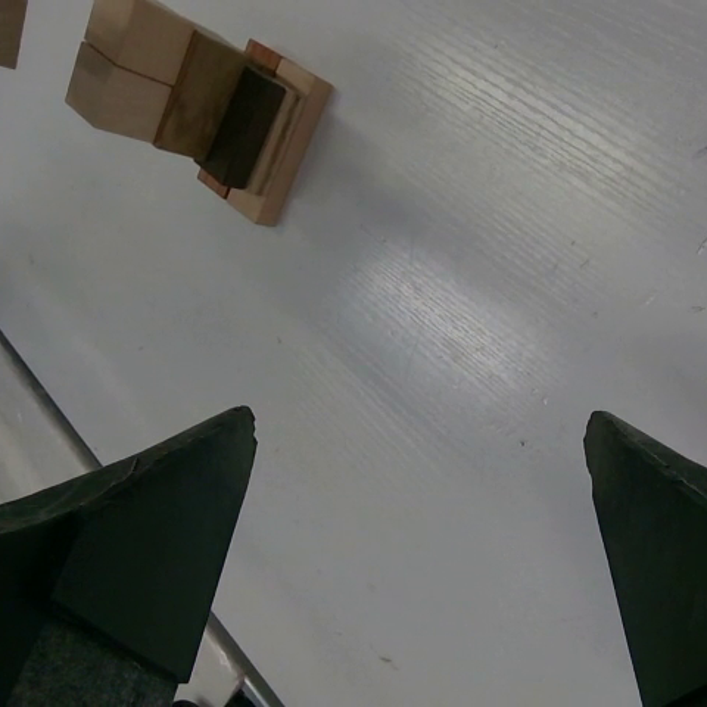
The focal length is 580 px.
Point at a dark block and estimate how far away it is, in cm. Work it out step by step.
Pixel: (255, 103)
Edges: (218, 181), (271, 75)
Apparent size = sqrt((271 - 218)^2 + (181 - 75)^2) = 119 px
Actual size: about 6.1 cm
Distance from the camera = focal length * actual size / apparent size = 580 * 6.1 / 119 = 29.7 cm
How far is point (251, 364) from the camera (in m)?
0.36
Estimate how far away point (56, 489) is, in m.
0.09
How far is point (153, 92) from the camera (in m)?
0.27
